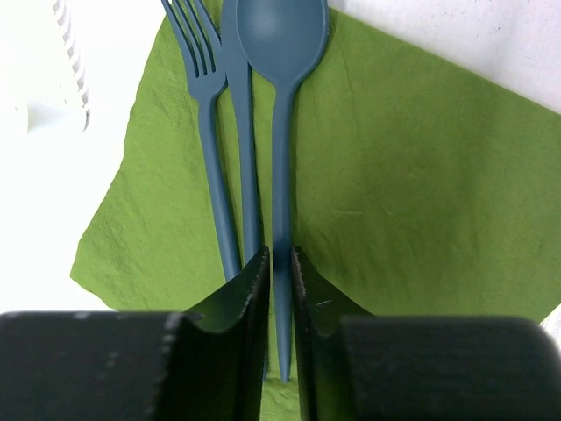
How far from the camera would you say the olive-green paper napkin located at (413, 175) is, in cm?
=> 13.0 cm or so.
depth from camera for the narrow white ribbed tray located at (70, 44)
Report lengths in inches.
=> Approximately 8.0 in.
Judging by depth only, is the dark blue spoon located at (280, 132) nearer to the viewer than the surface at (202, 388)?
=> no
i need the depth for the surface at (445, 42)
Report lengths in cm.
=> Roughly 12.0 cm from the viewpoint.
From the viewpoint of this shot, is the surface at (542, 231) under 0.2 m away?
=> yes
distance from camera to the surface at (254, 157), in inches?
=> That's 6.1 in.
